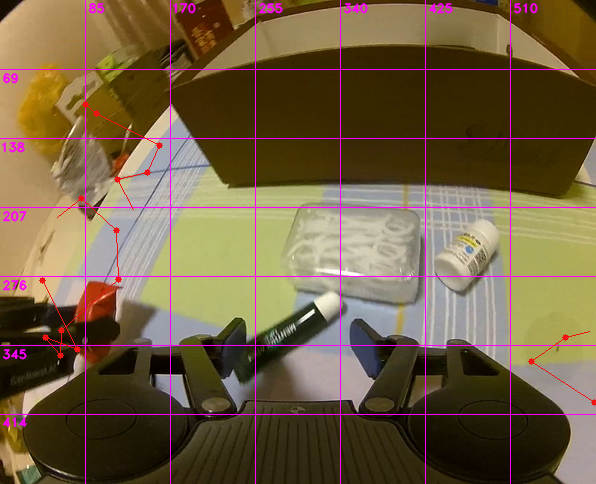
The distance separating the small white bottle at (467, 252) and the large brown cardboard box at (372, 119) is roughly 4.3 inches.
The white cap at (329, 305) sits 6.9 inches from the camera.
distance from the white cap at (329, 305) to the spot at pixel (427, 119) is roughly 5.7 inches
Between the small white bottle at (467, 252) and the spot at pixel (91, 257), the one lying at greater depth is the spot at pixel (91, 257).
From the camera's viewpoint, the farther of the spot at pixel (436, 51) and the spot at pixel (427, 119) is the spot at pixel (427, 119).
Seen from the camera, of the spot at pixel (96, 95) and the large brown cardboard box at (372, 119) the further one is the spot at pixel (96, 95).
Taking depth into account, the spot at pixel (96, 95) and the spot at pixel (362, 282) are 48.3 inches apart.
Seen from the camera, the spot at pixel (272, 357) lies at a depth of 6.9 inches.
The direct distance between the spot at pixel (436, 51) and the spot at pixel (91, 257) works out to 16.5 inches.
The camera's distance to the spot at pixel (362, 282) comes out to 6.5 inches.
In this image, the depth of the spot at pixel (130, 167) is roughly 15.2 inches.
